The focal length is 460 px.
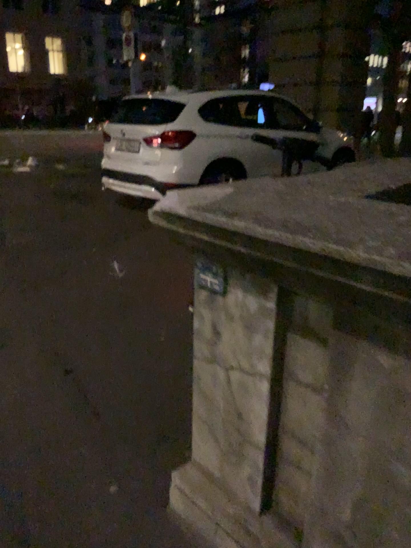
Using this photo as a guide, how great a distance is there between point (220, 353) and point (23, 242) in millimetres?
3961

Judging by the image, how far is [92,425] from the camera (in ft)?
6.47

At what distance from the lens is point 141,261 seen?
4.18 meters

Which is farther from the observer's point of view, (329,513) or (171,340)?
(171,340)

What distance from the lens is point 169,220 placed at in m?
1.17

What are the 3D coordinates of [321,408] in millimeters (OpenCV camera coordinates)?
(275, 332, 1082)

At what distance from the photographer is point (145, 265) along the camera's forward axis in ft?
13.4

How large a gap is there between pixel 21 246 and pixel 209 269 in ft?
12.6

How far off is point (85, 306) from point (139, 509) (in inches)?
72.5

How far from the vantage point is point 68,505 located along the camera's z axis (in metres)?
1.58

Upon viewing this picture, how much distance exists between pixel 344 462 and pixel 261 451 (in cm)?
27

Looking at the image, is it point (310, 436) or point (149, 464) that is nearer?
point (310, 436)

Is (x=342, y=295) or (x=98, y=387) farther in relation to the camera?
(x=98, y=387)

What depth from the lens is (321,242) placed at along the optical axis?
2.70 feet

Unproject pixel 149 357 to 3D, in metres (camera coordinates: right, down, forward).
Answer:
(-0.30, 0.49, 2.54)

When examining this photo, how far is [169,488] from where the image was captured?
1579 millimetres

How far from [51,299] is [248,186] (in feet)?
8.16

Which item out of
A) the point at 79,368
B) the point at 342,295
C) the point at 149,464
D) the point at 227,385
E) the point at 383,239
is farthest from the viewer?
the point at 79,368

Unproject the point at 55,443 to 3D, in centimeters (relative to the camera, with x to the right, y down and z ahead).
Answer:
(-61, 71, 187)

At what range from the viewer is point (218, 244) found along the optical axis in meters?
1.07

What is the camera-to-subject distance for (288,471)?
4.00 ft

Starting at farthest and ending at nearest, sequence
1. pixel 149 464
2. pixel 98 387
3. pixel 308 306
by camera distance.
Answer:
pixel 98 387, pixel 149 464, pixel 308 306

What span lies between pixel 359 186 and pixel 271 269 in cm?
41
